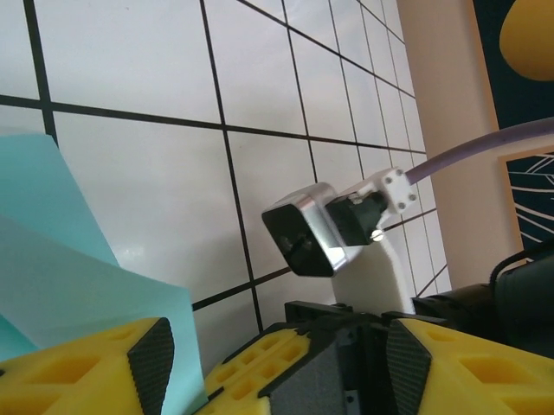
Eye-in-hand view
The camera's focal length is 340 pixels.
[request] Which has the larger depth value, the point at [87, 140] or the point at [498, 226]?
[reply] the point at [498, 226]
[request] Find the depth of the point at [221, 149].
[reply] 21.1cm
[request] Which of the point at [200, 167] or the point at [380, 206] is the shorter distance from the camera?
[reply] the point at [380, 206]
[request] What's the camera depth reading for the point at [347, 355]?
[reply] 14.3cm
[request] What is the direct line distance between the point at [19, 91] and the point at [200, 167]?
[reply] 8.8cm
